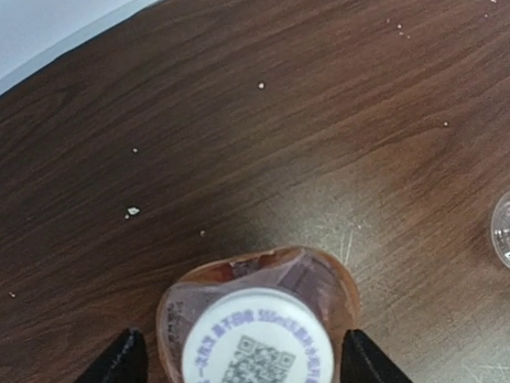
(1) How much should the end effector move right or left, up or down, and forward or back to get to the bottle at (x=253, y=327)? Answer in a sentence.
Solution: In the tool frame, the bottle at (x=253, y=327) is offset from the fingertips by 0.002 metres to the right, 0.031 metres up and 0.017 metres back.
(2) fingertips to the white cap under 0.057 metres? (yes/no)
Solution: yes
